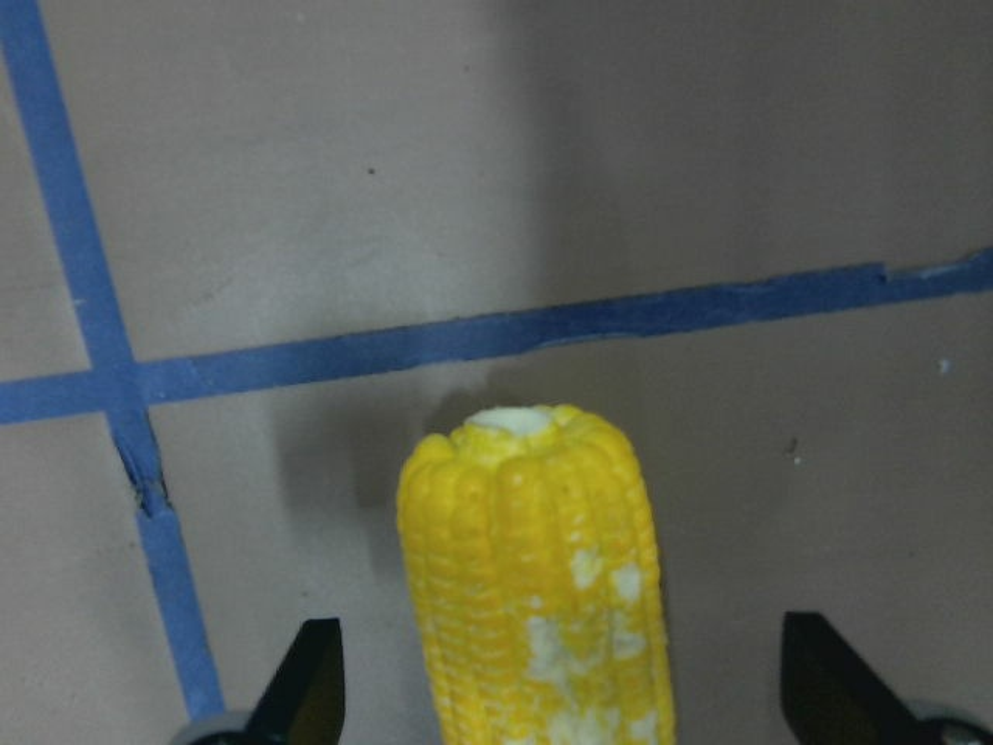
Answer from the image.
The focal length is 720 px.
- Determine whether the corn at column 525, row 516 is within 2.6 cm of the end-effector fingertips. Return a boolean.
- False
